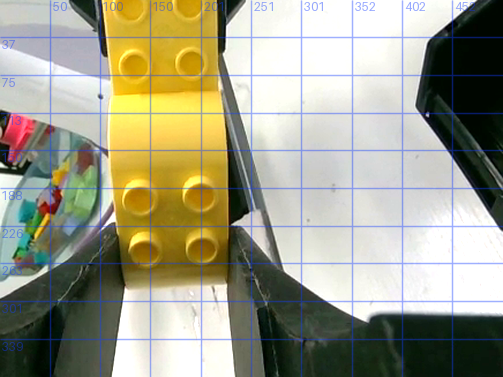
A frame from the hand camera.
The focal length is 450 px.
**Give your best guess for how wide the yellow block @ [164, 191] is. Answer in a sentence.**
The yellow block @ [164, 191] measures 1.2 in across.

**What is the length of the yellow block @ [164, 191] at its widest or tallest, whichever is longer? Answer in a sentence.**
The true length of the yellow block @ [164, 191], not its pixel size, is 2.2 in.

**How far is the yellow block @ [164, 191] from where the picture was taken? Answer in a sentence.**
In camera coordinates, the yellow block @ [164, 191] has a depth of 4.8 in.

